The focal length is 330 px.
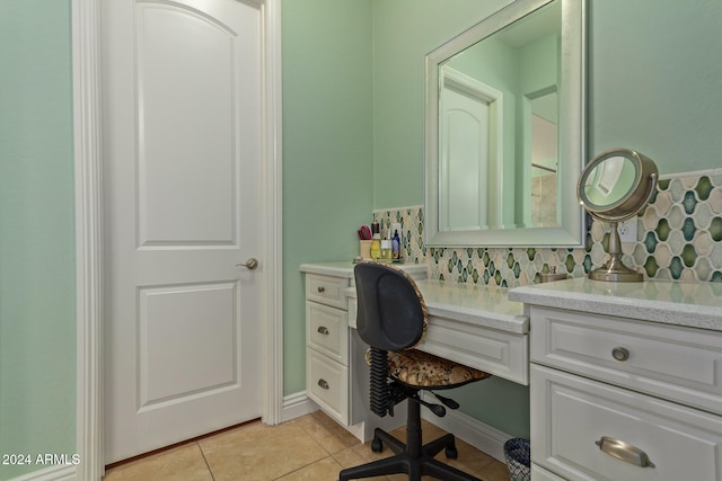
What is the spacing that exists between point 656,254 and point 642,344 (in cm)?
54

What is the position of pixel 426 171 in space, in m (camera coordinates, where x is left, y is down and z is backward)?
(-0.38, -0.40, -1.93)

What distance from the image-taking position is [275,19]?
6.32 feet

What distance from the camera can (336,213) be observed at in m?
2.21

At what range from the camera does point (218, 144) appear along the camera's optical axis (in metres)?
1.86

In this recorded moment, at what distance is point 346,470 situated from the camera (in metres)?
1.39

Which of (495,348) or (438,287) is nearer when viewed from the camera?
(495,348)

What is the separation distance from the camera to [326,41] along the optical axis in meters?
2.16

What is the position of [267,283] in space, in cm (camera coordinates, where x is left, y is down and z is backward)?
(54, 25, -194)

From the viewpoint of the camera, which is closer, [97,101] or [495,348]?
[495,348]

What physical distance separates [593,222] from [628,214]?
0.57 feet

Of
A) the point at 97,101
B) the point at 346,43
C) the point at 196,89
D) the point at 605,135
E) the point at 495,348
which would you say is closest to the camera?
the point at 495,348

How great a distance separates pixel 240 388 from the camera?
76.0 inches

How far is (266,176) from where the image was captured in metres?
1.95

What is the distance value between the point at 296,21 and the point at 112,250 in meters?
1.65

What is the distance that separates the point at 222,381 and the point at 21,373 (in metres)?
0.83

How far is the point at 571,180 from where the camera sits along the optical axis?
1.30 m

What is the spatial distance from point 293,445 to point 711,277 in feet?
6.03

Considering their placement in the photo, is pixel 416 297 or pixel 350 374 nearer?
pixel 416 297

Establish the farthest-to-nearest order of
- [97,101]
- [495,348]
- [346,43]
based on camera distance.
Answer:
[346,43] > [97,101] > [495,348]

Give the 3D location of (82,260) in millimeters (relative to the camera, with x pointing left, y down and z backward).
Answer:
(1201, 88, -1444)

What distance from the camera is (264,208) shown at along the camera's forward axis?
1961 mm

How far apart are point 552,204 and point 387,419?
54.3 inches
